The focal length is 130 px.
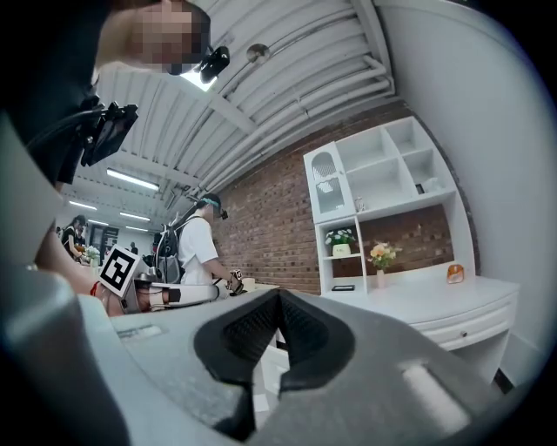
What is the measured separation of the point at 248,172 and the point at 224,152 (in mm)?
632

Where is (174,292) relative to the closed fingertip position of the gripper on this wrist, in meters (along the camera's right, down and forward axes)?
(-0.146, 0.046, 0.041)

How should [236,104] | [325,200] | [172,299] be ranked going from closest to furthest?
[172,299], [325,200], [236,104]

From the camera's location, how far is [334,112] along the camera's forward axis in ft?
3.943

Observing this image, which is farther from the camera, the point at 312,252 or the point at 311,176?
the point at 312,252

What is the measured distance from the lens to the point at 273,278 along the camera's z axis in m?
1.446

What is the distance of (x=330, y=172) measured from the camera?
93.9 cm

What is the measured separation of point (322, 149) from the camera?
1.015m

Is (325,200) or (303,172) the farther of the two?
(303,172)

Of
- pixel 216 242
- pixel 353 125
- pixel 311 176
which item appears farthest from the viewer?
pixel 216 242

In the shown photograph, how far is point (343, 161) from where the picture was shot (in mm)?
1089

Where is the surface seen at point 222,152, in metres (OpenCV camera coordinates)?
(-1.037, -1.303, 2.095)

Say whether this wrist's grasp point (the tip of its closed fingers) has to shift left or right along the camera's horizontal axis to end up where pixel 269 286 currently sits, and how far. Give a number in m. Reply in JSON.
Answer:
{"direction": "left", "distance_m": 0.109}

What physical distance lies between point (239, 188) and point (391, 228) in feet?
7.143

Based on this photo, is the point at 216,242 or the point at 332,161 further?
the point at 216,242

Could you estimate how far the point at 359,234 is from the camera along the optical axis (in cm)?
75.0

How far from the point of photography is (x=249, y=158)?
1910 mm

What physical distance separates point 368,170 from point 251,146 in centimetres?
161.0

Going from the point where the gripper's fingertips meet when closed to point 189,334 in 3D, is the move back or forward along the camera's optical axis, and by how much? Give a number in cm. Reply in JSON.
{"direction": "back", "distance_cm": 6.3}

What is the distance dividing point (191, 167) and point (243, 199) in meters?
1.511

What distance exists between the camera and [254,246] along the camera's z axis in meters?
1.718

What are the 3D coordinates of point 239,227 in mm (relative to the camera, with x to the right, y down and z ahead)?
(-619, 58, 1985)

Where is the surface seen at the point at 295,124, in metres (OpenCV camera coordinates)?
(0.189, -1.208, 1.362)

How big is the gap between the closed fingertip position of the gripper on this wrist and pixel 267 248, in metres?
1.505

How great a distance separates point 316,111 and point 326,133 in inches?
12.03

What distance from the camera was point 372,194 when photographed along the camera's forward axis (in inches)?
36.83

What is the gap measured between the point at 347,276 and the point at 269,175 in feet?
5.198
